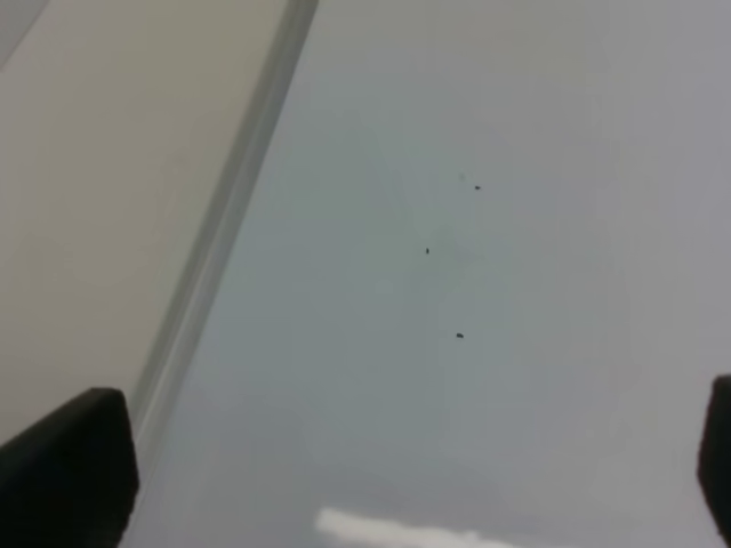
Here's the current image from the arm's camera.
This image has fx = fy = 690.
the beige tabletop at 104,171 depth value = 45.4 cm
depth at point 177,226 = 43.1 cm
spatial distance point 369,474 to the beige tabletop at 104,171 = 26.2 cm
